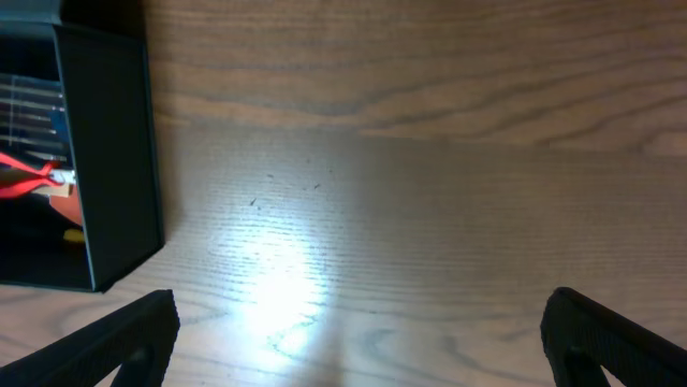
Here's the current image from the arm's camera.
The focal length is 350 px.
Q1. Please determine whether point 322,56 is closer to the camera than point 571,319. Answer yes or no.
A1. No

Q2. Tell me the distance from the viewpoint to point 495,101. [meters] A rough figure will do.
A2. 0.27 m

Q3. Checking: how far is point 368,218 from point 468,313? [meters] A rough figure will do.
A3. 0.13 m

Q4. Q: distance between point 191,199 and point 322,56? [meters] A rough figure will do.
A4. 0.17 m

Q5. Compute the depth of point 640,349 in camera coordinates. [meters] A rough figure will do.
A5. 0.06 m

Q6. How far apart are point 495,101 and point 640,349 in real space, point to point? [meters] A rough figure will do.
A6. 0.24 m

